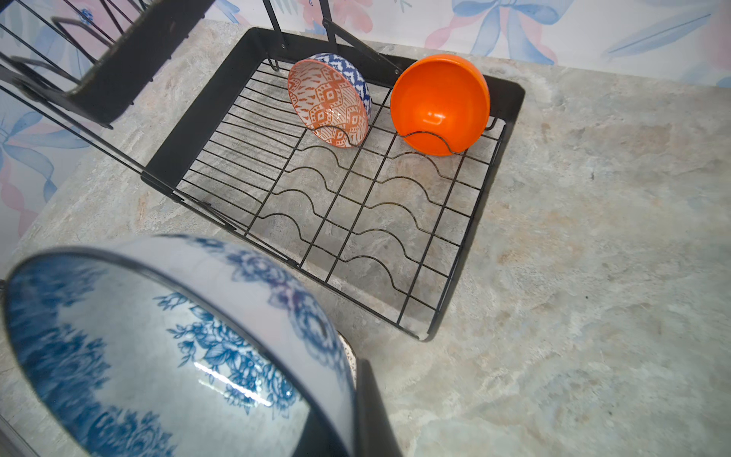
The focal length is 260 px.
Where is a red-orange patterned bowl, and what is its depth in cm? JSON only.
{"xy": [328, 103], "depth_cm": 36.7}
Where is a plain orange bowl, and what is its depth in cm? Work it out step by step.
Location: (439, 103)
Opposite edges: (429, 56), (452, 154)
Size in pixels = √((452 − 429)² + (154 − 56)²) = 101 px
Real size ≈ 10.9 cm
Depth = focal length × real size / size in pixels = 260 × 10.9 / 101 = 28.1 cm
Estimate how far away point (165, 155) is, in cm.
35.8
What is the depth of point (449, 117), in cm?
31.2
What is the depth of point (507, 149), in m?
0.337
